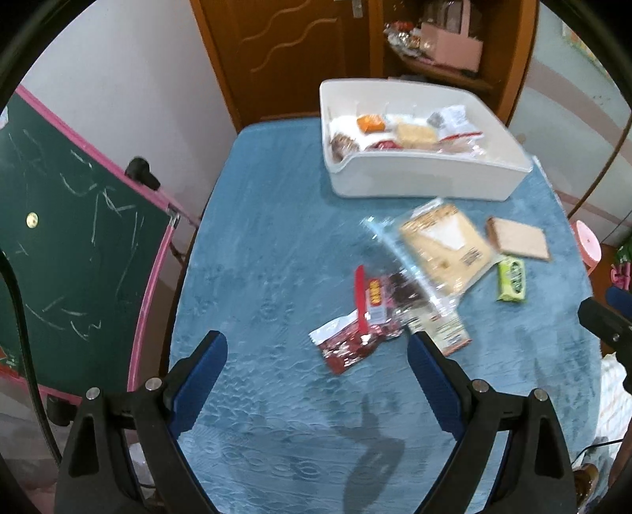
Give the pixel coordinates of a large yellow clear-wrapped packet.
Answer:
(444,245)

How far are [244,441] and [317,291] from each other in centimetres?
18.7

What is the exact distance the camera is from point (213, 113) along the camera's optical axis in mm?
1060

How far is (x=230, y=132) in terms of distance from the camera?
1280 mm

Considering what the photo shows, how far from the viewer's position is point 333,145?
337 mm

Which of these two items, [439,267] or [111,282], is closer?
[439,267]

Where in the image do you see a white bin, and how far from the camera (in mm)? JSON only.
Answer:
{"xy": [418, 180], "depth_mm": 277}

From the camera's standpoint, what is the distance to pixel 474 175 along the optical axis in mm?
252

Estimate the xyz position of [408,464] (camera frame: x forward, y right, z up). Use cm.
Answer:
(17.3, 9.6, -19.8)

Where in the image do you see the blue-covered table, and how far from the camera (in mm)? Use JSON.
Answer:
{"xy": [268, 253], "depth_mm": 296}

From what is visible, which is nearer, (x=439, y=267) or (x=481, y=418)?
(x=481, y=418)

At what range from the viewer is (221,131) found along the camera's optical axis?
1.179 m

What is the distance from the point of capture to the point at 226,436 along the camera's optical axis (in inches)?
8.05

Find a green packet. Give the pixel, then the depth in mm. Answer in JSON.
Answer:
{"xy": [512, 280], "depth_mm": 226}

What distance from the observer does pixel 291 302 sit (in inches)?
10.46

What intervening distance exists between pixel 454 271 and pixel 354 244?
12.2 cm

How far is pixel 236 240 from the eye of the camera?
1.018ft

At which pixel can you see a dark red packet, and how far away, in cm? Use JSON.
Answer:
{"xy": [348, 348], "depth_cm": 23.1}

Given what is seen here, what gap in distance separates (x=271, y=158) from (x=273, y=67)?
1074 millimetres

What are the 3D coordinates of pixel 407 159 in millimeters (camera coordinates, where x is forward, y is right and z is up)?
(245, 108, 125)

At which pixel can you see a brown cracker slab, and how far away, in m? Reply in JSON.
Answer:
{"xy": [518, 239], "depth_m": 0.251}

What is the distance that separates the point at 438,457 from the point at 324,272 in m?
0.249

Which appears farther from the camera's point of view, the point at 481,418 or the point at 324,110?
the point at 324,110
